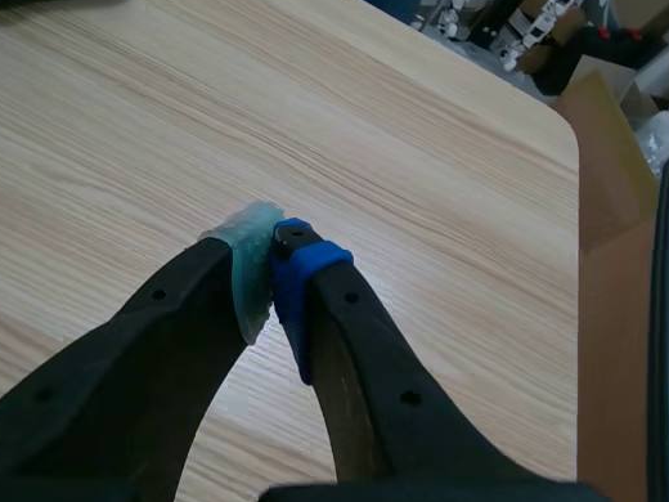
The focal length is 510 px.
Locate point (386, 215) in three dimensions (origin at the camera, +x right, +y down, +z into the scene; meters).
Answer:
(0.037, -0.025, 0.360)

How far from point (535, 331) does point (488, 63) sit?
1.53 m

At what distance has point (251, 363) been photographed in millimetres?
274

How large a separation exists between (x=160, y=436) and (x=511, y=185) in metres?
0.40

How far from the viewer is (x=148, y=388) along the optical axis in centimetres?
7.9

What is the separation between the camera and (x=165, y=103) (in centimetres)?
32.9

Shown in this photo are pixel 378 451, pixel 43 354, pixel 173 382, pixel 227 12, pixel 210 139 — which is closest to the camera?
pixel 378 451

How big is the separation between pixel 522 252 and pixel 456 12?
1.50 m

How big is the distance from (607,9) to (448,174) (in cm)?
171.2

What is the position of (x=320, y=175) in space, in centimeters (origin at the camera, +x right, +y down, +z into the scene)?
(-1.0, -5.3, 35.3)

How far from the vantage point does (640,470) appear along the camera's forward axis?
1.184 ft

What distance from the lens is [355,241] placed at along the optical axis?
339mm

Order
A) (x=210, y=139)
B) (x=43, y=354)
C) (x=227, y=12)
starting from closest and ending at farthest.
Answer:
(x=43, y=354)
(x=210, y=139)
(x=227, y=12)

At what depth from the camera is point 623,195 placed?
1.42 m

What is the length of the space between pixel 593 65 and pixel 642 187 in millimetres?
519

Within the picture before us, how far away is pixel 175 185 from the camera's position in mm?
304

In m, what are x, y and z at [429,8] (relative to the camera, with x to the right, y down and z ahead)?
(0.323, -0.829, 1.684)

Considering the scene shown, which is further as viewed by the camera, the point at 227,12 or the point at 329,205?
the point at 227,12

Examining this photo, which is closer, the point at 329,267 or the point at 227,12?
the point at 329,267

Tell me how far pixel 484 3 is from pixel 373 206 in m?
1.61

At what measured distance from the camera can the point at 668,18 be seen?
1633 mm

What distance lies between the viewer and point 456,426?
63 mm

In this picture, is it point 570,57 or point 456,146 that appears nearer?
point 456,146
